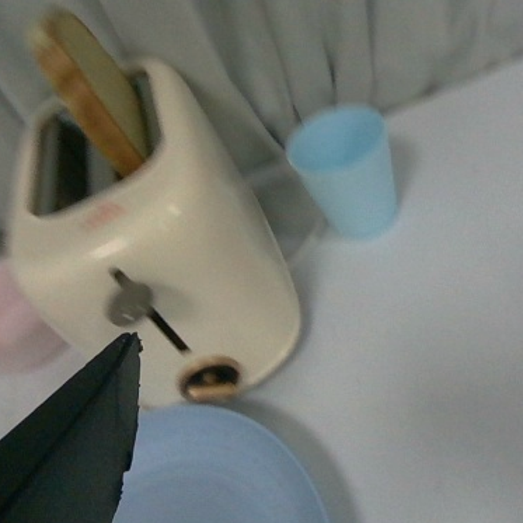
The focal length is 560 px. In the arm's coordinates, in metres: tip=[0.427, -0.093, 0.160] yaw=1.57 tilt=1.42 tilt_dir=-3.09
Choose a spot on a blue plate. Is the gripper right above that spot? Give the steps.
Blue plate: at (209, 477)
Spot straight below the gripper: below the image
Error right in the image ~ -0.144 m
Error up in the image ~ 0.095 m
Image right, in the arm's axes = (cos(yaw), sin(yaw)) = (cos(1.57), sin(1.57)) = (0.001, 1.000)
Image up, in the arm's axes = (-sin(yaw), cos(yaw)) = (-1.000, 0.001)
Move = error right * image right + error up * image up = -0.144 * (0.001, 1.000) + 0.095 * (-1.000, 0.001) = (-0.095, -0.144) m
New position = tip + move = (0.427, -0.093) + (-0.095, -0.144) = (0.332, -0.237) m
Length of the move = sqrt((-0.095)**2 + (-0.144)**2) = 0.173 m
Lined up (within 0.02 m)? 0.173 >= 0.02, so no
